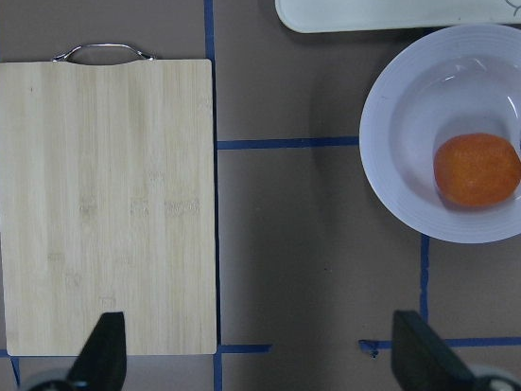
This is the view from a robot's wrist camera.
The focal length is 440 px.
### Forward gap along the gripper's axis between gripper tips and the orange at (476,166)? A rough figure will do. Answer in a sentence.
The remaining forward travel before the fingers are even with the orange at (476,166) is 28 centimeters.

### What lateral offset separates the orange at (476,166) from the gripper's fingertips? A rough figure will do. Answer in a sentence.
Centering the tool tip on the orange at (476,166) calls for a sideways translation of 24 centimeters right.

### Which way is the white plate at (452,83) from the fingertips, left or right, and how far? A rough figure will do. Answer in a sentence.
The lateral shift required before the jaws line up with the white plate at (452,83) is 23 centimeters right.

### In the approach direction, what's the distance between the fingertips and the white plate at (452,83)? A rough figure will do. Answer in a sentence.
The forward offset of the white plate at (452,83) from the gripper's fingertips along the gripper's axis is 32 centimeters.

